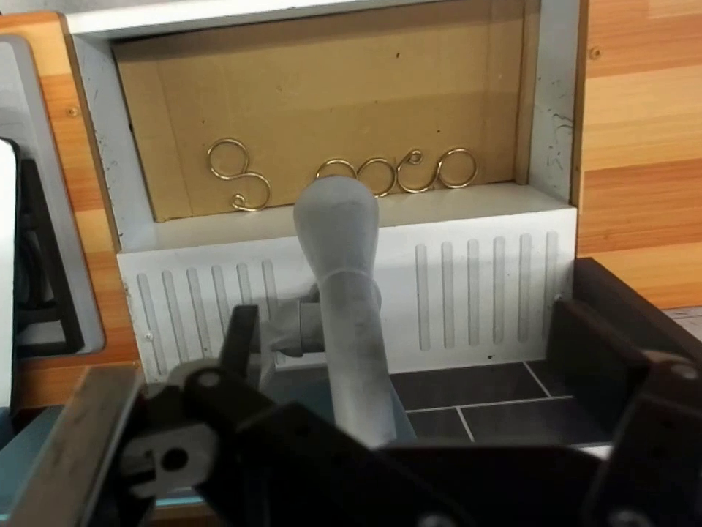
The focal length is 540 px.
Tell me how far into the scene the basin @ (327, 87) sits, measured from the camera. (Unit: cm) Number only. 45.5
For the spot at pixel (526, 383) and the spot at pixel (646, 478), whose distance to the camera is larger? spot at pixel (526, 383)
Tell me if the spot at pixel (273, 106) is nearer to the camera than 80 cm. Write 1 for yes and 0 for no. 1
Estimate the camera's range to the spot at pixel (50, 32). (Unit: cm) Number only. 33.6
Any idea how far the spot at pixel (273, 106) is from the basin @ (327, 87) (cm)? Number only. 4.9
